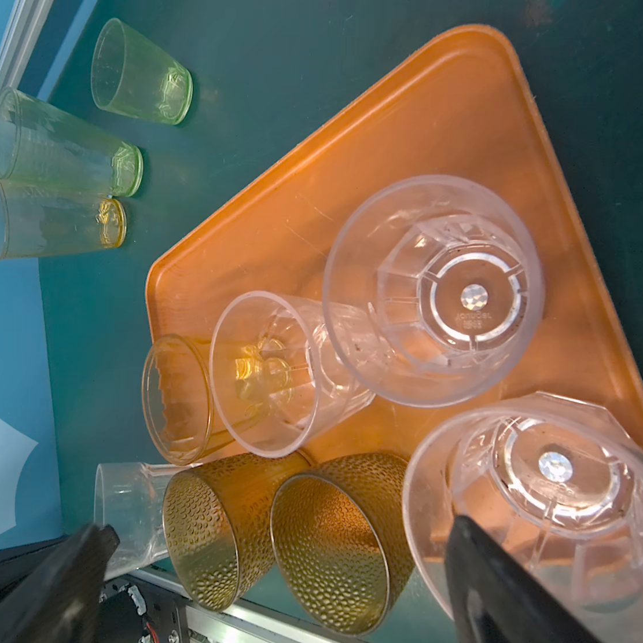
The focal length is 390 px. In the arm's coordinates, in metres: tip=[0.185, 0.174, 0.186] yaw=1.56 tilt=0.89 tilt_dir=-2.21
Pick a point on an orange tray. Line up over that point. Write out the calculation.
Orange tray: pixel (449, 117)
Spot straight below the gripper: (410, 457)
Gap right in the image ≈ -0.016 m (as if seen from straight overhead; perspective puts the point's pixel right of the landing spot)
Gap up in the image ≈ 0.163 m
Image right, in the arm's axes = (cos(yaw), sin(yaw)) = (cos(1.56), sin(1.56)) = (0.011, 1.000)
Image up, in the arm's axes = (-sin(yaw), cos(yaw)) = (-1.000, 0.011)
Move = gap right × image right + gap up × image up = -0.016 × (0.011, 1.000) + 0.163 × (-1.000, 0.011) = (-0.163, -0.014) m
Target = tip + move = (0.185, 0.174) + (-0.163, -0.014) = (0.022, 0.160) m
Distance to move = √((-0.163)² + (-0.014)²) = 0.164 m
Already lined up (within 0.02 m)? 0.164 ≥ 0.02, so no
